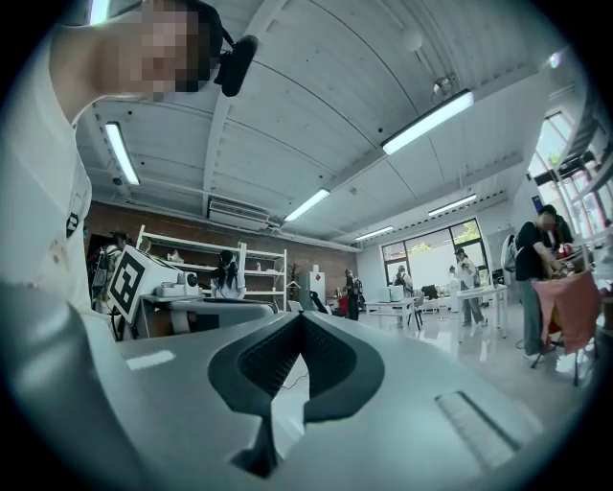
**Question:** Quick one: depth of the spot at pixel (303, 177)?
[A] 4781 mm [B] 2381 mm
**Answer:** [B]

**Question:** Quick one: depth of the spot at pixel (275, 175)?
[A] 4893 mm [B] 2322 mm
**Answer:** [B]

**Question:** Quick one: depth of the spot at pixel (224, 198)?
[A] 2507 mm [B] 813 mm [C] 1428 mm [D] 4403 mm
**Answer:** [A]

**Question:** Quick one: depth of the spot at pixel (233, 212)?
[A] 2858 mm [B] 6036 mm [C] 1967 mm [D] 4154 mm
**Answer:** [A]

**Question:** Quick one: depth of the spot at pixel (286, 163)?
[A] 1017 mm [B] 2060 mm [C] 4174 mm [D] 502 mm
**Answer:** [B]

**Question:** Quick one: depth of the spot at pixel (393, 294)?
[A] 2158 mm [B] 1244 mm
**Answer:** [A]

